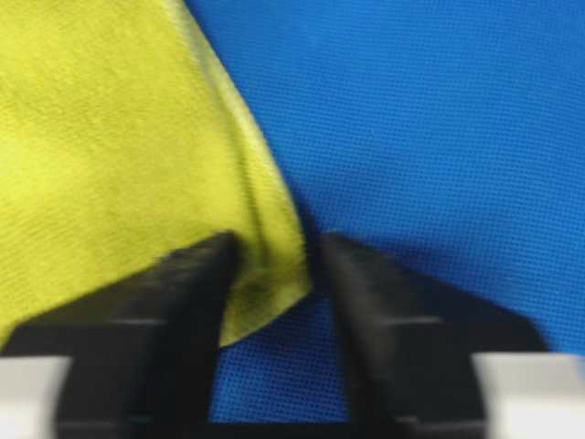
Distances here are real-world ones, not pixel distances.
point (x=314, y=417) to point (x=510, y=190) straight line	85 millimetres
point (x=58, y=285) to point (x=509, y=168) straight line	133 millimetres
point (x=510, y=190) camera depth	171 millimetres
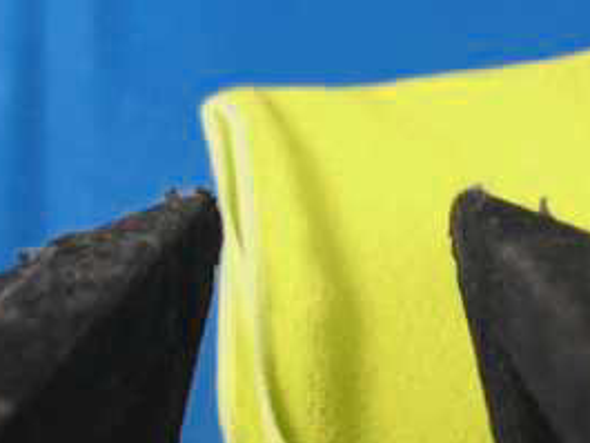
point (x=107, y=87) to point (x=317, y=197) straight line	98 millimetres
point (x=497, y=210) to point (x=542, y=168) straight line	295 millimetres
point (x=152, y=125) camera depth	471 millimetres
